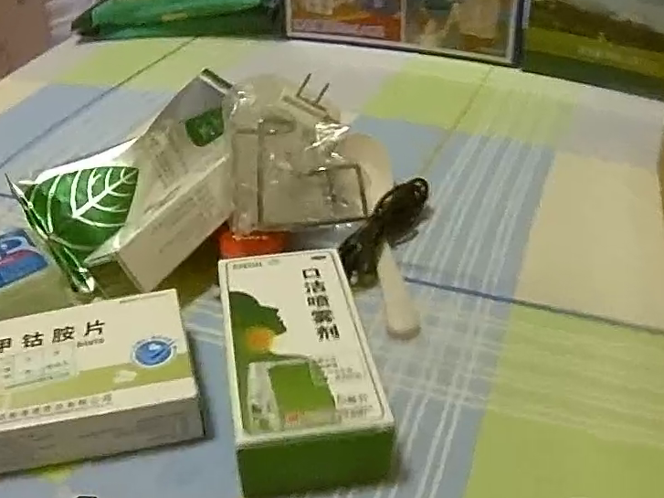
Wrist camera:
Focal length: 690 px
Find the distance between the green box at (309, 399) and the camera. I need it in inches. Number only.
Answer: 9.6
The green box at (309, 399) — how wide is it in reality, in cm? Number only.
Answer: 5.4
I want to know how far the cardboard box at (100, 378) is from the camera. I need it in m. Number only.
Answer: 0.260
